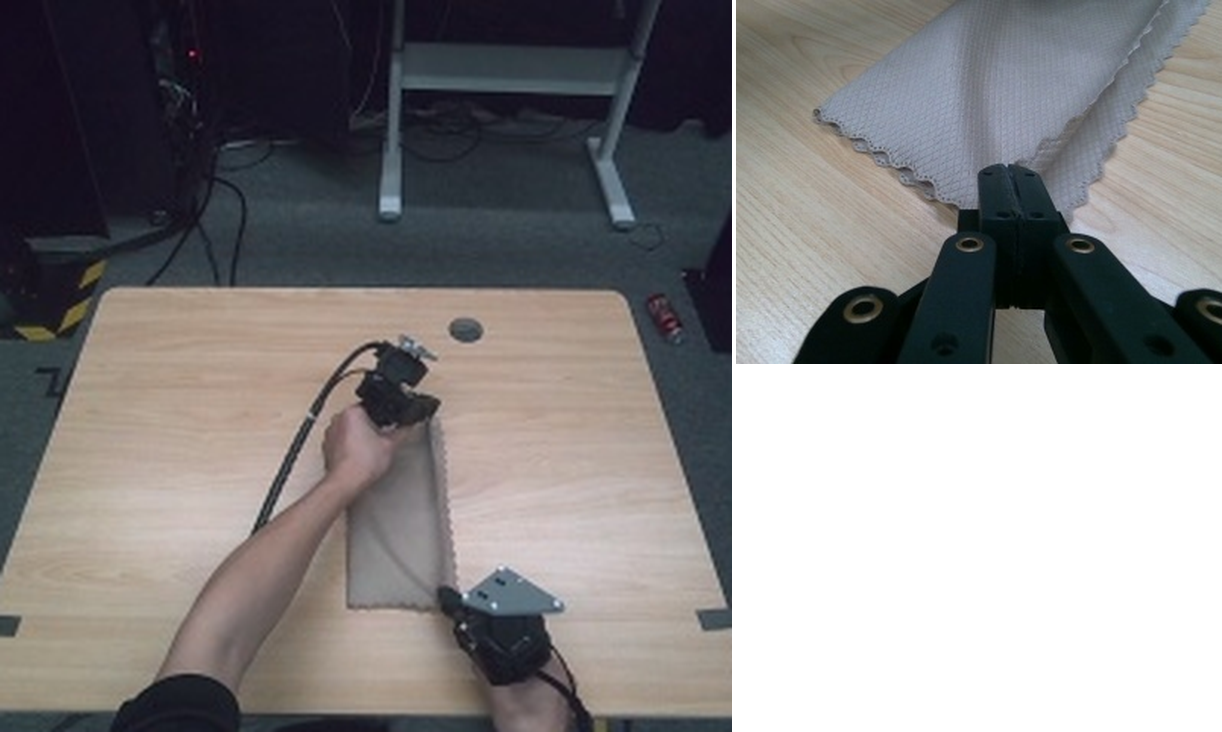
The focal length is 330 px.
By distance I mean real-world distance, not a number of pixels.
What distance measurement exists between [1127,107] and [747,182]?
6.74 inches

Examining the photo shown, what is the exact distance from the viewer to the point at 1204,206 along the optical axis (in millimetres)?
126

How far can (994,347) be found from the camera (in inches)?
3.93

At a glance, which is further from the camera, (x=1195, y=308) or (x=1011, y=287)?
(x=1011, y=287)

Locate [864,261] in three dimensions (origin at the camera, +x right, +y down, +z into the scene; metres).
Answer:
(-0.040, 0.028, 0.116)

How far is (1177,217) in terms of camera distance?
0.124 meters

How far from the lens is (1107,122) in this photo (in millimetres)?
151

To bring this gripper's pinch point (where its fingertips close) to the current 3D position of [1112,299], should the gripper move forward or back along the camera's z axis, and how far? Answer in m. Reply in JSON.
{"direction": "back", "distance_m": 0.057}

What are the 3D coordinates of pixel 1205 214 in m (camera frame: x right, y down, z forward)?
(0.086, 0.012, 0.124)

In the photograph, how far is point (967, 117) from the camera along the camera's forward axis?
150mm

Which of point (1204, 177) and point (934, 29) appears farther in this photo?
point (934, 29)

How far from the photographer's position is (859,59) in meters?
0.179

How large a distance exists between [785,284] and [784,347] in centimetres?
2.1

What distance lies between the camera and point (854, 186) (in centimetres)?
13.3

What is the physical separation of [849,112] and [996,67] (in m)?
0.078

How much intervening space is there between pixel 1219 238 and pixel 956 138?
0.351 ft

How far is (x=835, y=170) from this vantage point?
0.138 meters

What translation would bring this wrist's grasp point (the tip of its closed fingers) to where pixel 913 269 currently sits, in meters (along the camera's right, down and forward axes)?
(-0.031, 0.024, 0.002)

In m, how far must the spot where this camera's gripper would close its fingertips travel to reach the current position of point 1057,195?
0.028

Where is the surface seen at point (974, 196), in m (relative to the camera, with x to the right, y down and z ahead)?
(-0.002, 0.005, 0.113)

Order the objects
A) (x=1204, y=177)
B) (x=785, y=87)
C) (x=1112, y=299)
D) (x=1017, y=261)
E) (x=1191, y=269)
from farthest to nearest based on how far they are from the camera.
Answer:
(x=785, y=87) → (x=1204, y=177) → (x=1191, y=269) → (x=1017, y=261) → (x=1112, y=299)

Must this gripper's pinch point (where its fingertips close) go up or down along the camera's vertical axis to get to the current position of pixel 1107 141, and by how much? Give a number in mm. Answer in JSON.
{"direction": "up", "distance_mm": 24}

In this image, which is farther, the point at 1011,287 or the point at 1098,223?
the point at 1098,223

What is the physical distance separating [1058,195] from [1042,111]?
4.6cm

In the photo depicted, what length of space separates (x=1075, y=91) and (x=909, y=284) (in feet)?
0.387

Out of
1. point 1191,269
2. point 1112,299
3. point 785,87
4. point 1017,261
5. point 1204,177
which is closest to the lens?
point 1112,299

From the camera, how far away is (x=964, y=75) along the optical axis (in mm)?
165
